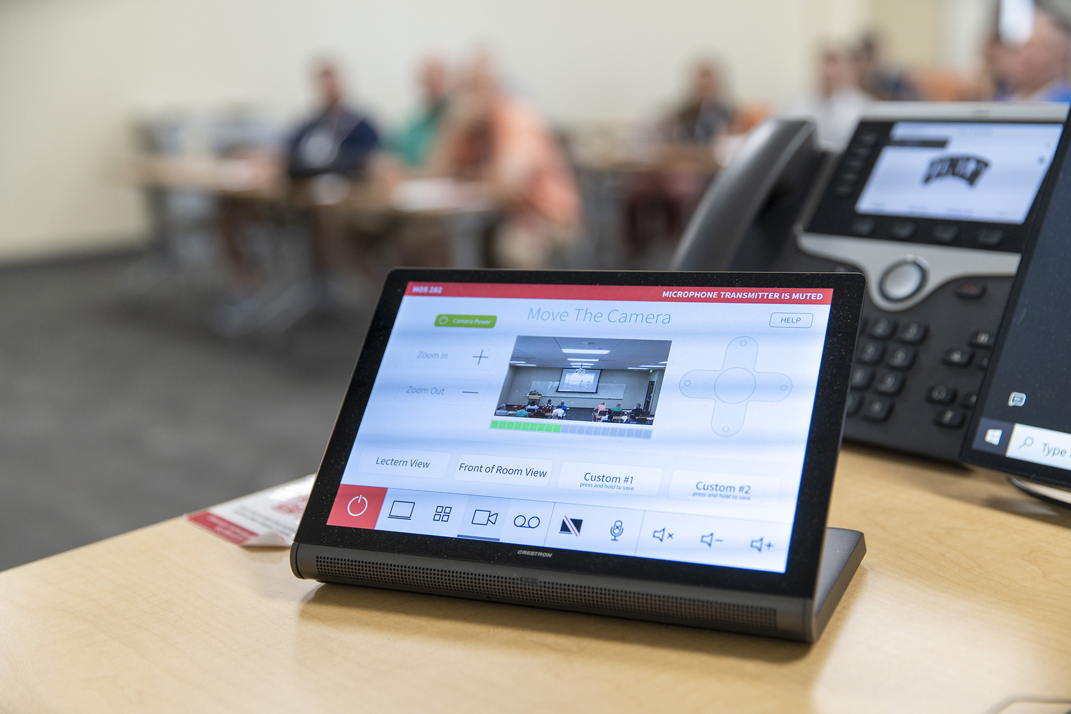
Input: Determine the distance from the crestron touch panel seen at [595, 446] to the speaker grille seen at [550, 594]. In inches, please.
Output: Roughly 2.8 inches.
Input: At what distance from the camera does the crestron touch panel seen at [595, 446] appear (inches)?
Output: Roughly 25.1 inches.
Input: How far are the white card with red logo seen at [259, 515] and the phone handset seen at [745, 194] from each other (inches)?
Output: Roughly 14.0 inches.
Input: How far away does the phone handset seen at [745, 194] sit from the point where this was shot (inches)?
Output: Roughly 34.2 inches.
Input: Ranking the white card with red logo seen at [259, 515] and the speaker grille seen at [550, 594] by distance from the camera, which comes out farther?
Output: The white card with red logo.
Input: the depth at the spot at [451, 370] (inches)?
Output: Roughly 26.8 inches.
